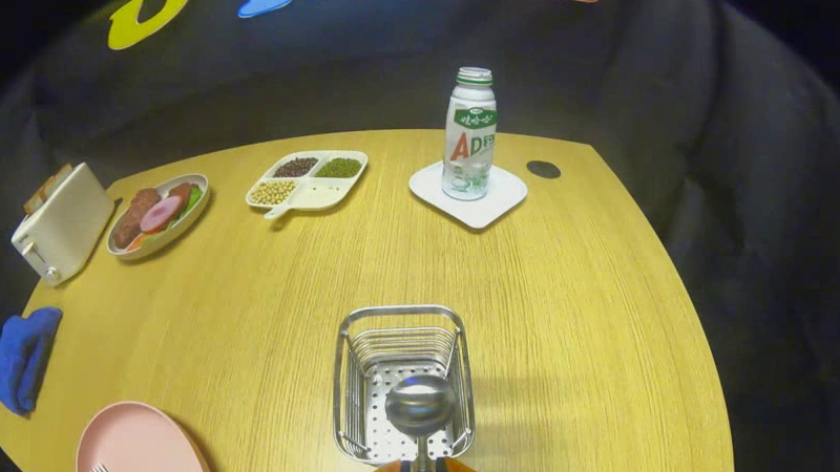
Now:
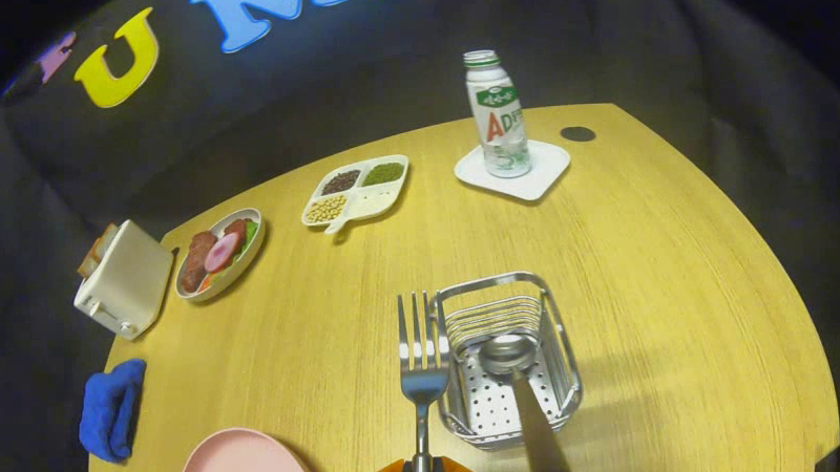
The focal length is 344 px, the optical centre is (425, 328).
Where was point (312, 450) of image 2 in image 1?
[209, 437]
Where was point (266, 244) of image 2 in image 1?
[204, 215]
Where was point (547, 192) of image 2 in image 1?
[493, 222]
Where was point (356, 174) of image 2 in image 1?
[312, 163]
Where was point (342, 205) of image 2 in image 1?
[290, 191]
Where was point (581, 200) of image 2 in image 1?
[523, 237]
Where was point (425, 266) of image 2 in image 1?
[354, 272]
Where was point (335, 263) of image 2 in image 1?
[267, 250]
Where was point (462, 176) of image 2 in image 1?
[415, 188]
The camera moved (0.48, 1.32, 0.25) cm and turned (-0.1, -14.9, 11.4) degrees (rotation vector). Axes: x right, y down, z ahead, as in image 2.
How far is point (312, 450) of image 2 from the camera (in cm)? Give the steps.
Match in image 1: (209, 437)
Lens distortion: too large to triangulate
Estimated depth: about 26.5 cm
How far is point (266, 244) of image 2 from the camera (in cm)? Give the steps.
Match in image 1: (204, 215)
Lens distortion: too large to triangulate
Estimated depth: about 48.2 cm
